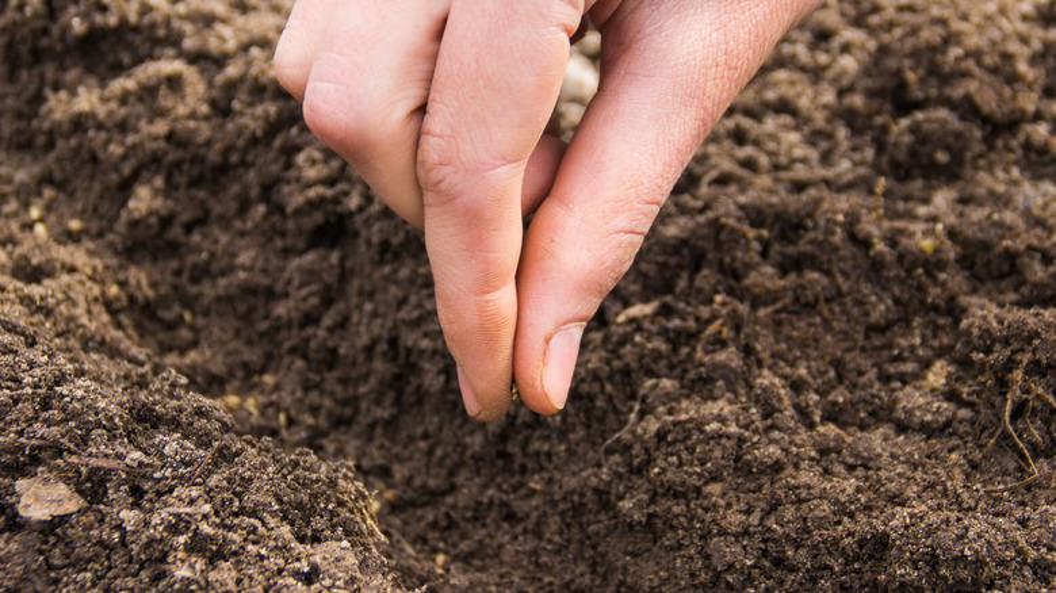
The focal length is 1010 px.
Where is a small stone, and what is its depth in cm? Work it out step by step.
Location: (46, 498)
Endpoints: (15, 492), (87, 504)
Size in the image = √((87 − 15)² + (504 − 492)²) = 73 px
Real size ≈ 1.6 cm
Depth = focal length × real size / size in the image = 1010 × 1.6 / 73 = 22.1 cm
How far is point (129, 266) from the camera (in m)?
0.320
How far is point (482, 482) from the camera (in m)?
0.288
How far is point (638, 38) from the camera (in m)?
0.246
